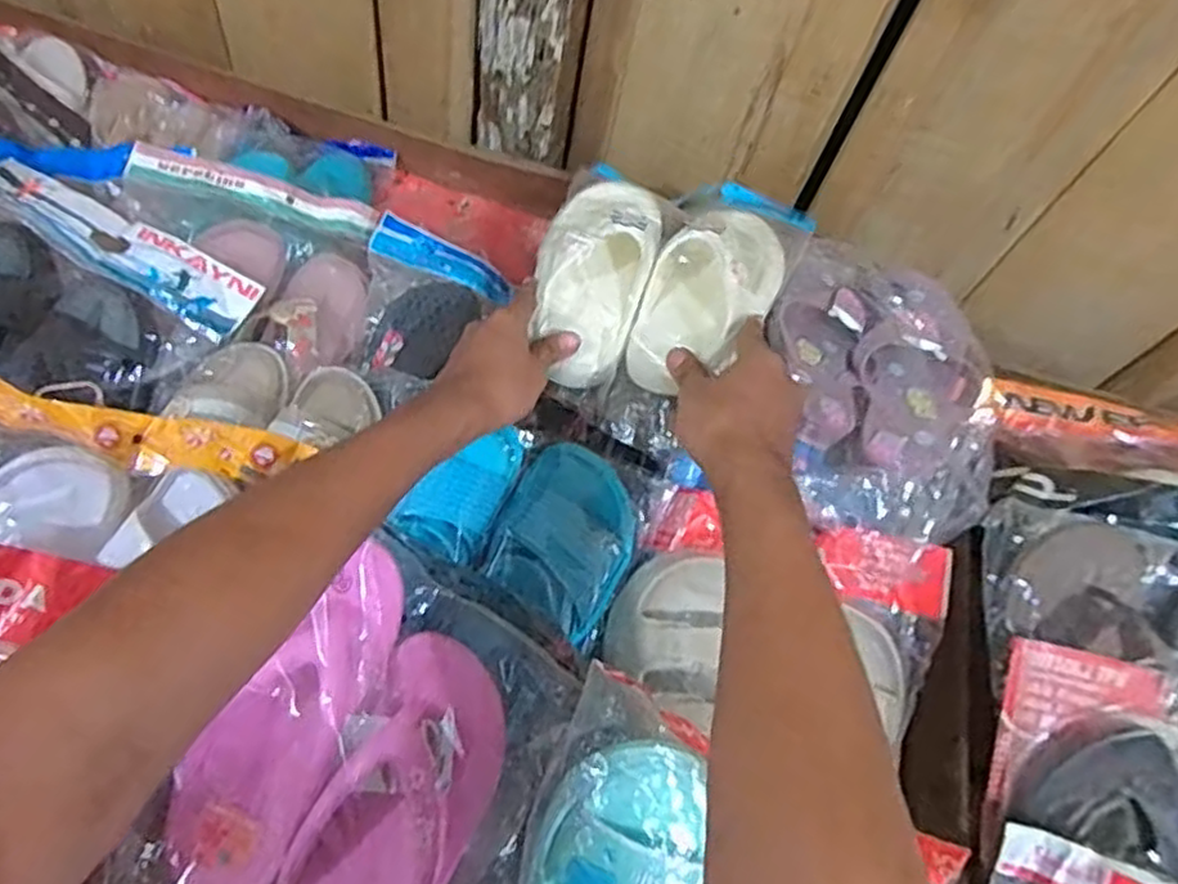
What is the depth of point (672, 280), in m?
0.60
